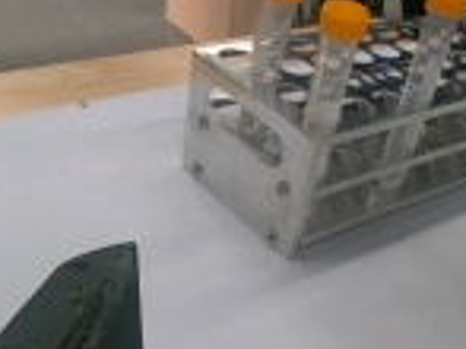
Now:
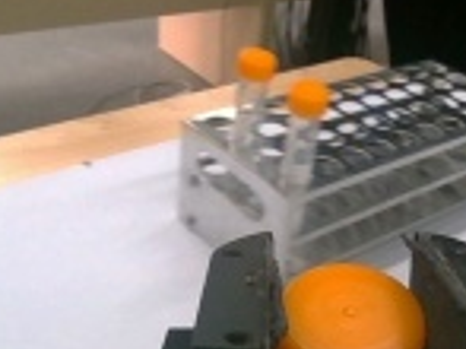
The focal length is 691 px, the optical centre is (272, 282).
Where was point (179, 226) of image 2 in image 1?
[183, 174]
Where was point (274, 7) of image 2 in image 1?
out of view
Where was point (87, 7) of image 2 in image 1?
out of view
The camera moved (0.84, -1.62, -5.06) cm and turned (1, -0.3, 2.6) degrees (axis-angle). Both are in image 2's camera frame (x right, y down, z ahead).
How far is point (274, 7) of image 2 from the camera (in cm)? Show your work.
In image 1: out of view, so can't triangulate
Estimated depth ≈ 187.5 cm
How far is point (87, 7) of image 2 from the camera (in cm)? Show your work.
In image 1: out of view, so can't triangulate
Estimated depth ≈ 160.6 cm
